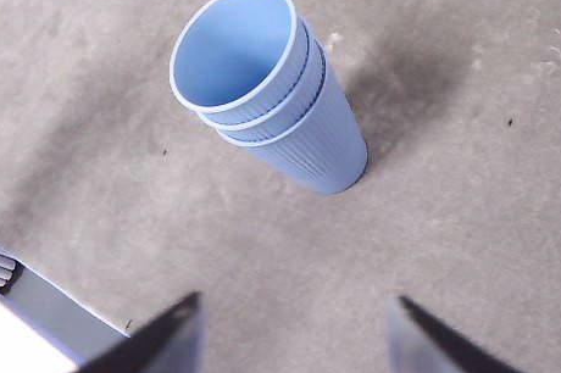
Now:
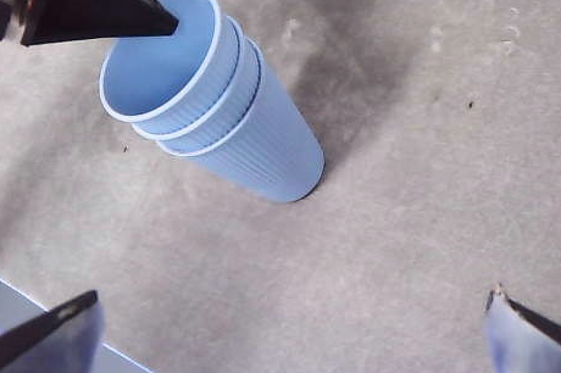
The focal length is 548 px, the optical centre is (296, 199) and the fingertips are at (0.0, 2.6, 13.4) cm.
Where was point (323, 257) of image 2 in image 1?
[356, 266]
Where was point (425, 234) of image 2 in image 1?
[459, 248]
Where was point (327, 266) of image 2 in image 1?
[359, 275]
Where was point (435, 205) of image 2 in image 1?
[471, 219]
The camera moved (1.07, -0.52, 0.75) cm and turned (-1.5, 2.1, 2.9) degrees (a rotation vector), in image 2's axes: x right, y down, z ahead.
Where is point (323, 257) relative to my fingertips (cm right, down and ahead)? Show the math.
Same point in image 1: (356, 266)
Lens distortion: small, but the parallax is too slight for a reliable depth
Estimated depth ≈ 37.7 cm
Right of the camera = (x - centre x) × depth / focal length = (323 - 296) × 37.7 / 548 = 1.9 cm
Down from the camera = (y - centre y) × depth / focal length = (257 - 199) × 37.7 / 548 = 4.0 cm
From the fingertips = (right, down, depth) - fingertips = (1.9, 4.0, 37.7) - (0.0, 2.6, 13.4) = (1.9, 1.4, 24.3) cm
Between the fingers? no
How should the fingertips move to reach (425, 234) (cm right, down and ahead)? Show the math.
Same point in image 1: (459, 248)
Lens distortion: small
Corrected for the turn = (459, 248) rotated by (1.5, -2.1, -2.9) degrees = (439, 225)
Parallax in x = 439 - 425 = 14 px
Pixels from centre = 439 - 296 = 143 px
Depth = (focal length × move right - pixels from centre × move ahead) / parallax = (548 × 1.07 - 143 × 0.75) / 14 = (586.36 - 107.25) / 14 = 479.11 / 14 = 34.2 cm
Right of the camera = (x - centre x) × depth / focal length = (425 - 296) × 34.2 / 548 = 8.1 cm
Down from the camera = (y - centre y) × depth / focal length = (234 - 199) × 34.2 / 548 = 2.2 cm
From the fingertips = (right, down, depth) - fingertips = (8.1, 2.2, 34.2) - (0.0, 2.6, 13.4) = (8.1, -0.4, 20.8) cm
Between the fingers? no
